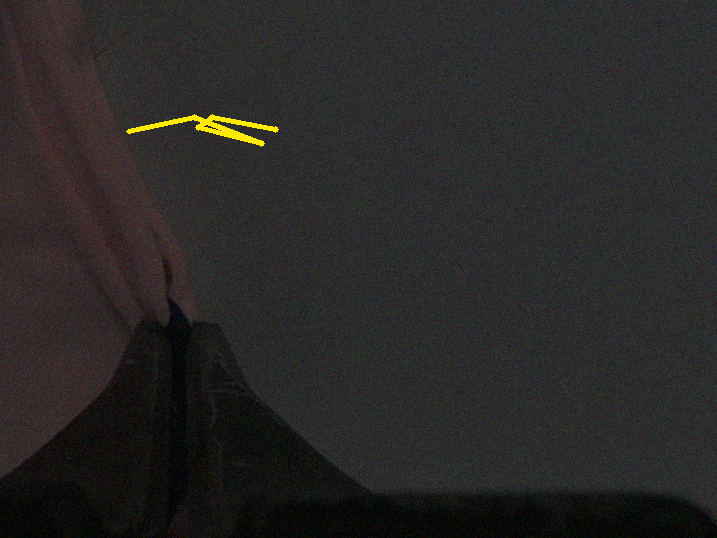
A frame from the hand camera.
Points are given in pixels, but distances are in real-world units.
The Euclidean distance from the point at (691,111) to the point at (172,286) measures 8.9 cm.
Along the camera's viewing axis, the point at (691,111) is 11.7 cm out.
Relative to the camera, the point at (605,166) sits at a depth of 12.2 cm.
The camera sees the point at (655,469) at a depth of 12.5 cm.
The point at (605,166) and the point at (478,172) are 1.7 cm apart.
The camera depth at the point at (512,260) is 12.8 cm.
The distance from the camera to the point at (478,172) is 12.8 cm.
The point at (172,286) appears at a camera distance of 15.0 cm.
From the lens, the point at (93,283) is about 15.6 cm away.
